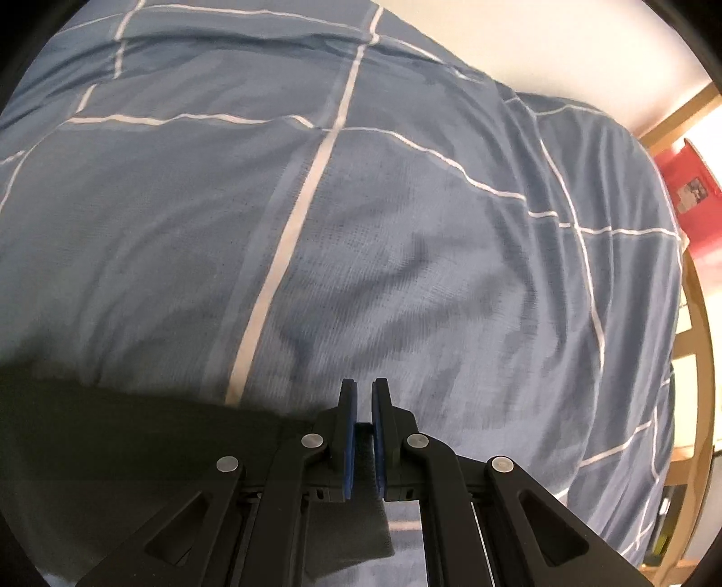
3D distance between the blue duvet located at (361, 203) and the spot at pixel (598, 242):
330 mm
the blue duvet located at (361, 203) range from camera:
165 mm
distance between the spot at pixel (432, 370) and the spot at pixel (460, 155):
204 mm
farther of the spot at pixel (432, 370) and the spot at pixel (251, 252):
the spot at pixel (432, 370)
camera range to the spot at pixel (460, 155):
229 mm
excess range of the spot at pixel (496, 245) relative to the spot at pixel (333, 427):
126 mm
